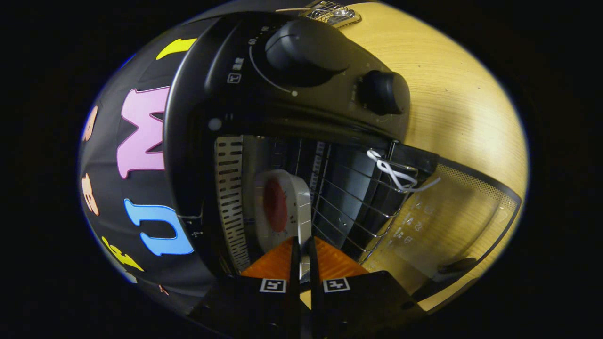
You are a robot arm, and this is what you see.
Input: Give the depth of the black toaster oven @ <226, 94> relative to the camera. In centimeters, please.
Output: approx. 4.4cm
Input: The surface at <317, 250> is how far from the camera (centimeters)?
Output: approx. 11.2cm
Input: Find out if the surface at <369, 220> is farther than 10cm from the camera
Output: yes
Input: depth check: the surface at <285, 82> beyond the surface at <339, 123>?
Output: no
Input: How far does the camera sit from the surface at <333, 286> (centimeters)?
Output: approx. 5.8cm
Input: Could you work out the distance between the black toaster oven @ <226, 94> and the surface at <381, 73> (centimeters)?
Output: approx. 9.3cm
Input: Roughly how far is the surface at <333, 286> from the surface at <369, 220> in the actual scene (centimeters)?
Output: approx. 11.4cm
